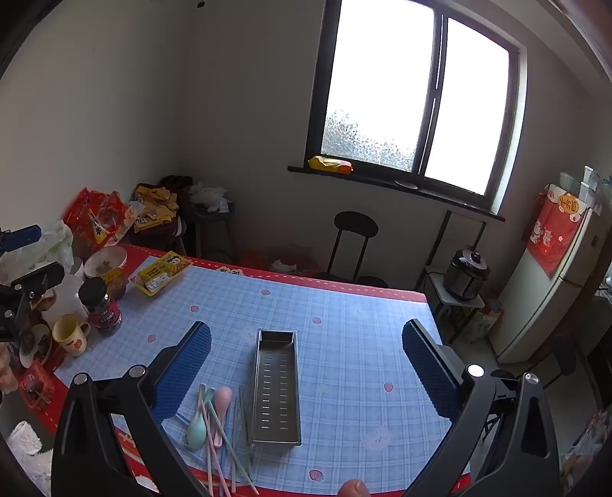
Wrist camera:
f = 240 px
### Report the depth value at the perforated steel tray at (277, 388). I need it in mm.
About 454 millimetres.

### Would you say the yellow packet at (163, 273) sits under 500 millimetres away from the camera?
No.

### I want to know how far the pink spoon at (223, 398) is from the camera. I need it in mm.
About 399 millimetres.

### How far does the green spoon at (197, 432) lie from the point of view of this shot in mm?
About 316 millimetres.

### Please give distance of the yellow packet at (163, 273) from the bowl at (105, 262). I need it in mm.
About 316 millimetres.

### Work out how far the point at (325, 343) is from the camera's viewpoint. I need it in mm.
About 578 millimetres.

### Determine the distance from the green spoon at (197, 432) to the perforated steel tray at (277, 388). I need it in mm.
About 205 millimetres.

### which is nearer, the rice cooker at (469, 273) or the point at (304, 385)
The point at (304, 385).

